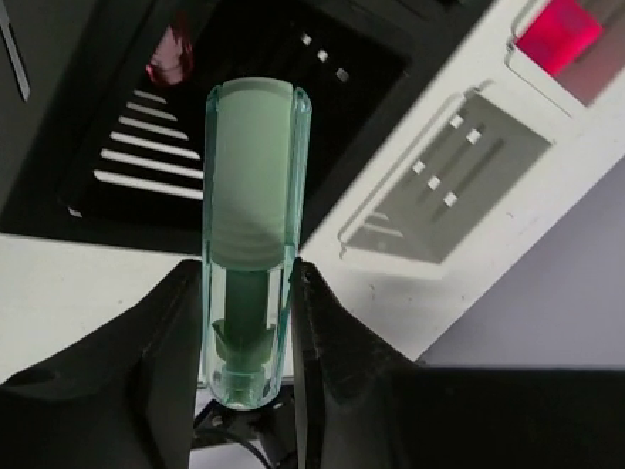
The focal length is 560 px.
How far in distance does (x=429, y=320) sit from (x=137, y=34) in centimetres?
62.2

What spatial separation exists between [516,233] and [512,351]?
199 millimetres

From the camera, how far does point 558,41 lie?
218 mm

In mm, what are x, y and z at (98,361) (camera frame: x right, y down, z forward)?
(-31, 18, 79)

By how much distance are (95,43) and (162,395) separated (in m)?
0.074

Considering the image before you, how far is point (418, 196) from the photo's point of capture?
285 millimetres

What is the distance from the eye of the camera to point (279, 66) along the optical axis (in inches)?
8.13

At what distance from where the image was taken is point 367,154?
188 millimetres

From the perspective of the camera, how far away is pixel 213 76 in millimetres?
234

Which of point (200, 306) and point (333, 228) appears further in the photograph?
point (333, 228)

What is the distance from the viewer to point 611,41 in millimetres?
231

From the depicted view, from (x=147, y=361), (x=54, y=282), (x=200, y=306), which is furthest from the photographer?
(x=54, y=282)

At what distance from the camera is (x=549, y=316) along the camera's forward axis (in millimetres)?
732

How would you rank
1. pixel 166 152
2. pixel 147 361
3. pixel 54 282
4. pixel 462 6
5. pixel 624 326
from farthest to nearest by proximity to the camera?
pixel 624 326
pixel 54 282
pixel 166 152
pixel 462 6
pixel 147 361

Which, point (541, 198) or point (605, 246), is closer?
point (541, 198)

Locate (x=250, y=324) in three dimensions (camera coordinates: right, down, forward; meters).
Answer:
(-0.016, 0.023, 0.141)

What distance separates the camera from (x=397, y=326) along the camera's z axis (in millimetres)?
660

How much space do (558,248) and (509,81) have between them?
1.936 ft

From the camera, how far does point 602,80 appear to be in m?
0.233

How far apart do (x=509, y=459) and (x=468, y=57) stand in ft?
0.546

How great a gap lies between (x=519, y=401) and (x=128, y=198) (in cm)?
14.3

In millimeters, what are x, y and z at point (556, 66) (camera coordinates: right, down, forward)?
(96, -66, 223)

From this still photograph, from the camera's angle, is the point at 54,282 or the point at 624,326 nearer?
the point at 54,282
